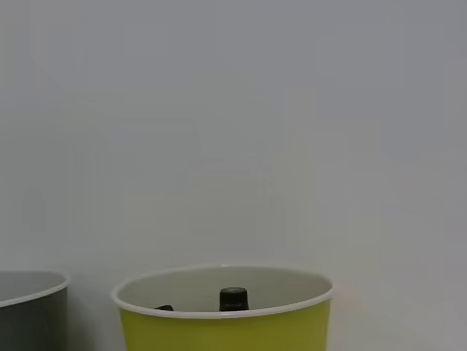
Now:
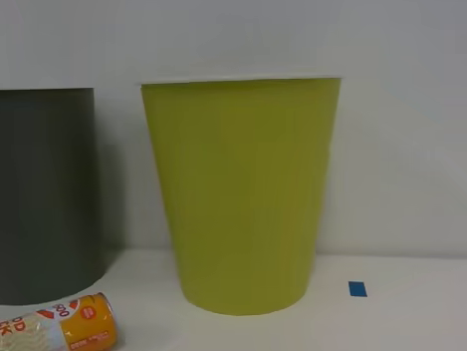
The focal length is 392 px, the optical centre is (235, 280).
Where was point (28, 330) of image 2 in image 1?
out of view
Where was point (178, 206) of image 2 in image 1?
out of view
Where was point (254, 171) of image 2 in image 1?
out of view
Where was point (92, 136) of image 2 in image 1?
[62, 333]
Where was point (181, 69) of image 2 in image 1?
[162, 255]
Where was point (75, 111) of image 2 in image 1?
[43, 317]
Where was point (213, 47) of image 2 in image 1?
[195, 236]
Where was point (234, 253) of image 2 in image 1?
out of view
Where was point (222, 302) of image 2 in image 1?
out of view
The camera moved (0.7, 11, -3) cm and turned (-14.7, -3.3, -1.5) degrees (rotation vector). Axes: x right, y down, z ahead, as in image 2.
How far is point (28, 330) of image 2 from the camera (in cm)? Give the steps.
Same point in image 1: out of view, so can't triangulate
Depth ~ 31.9 cm
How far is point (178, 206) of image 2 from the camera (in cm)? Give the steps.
Same point in image 1: out of view, so can't triangulate
Depth ~ 38.8 cm
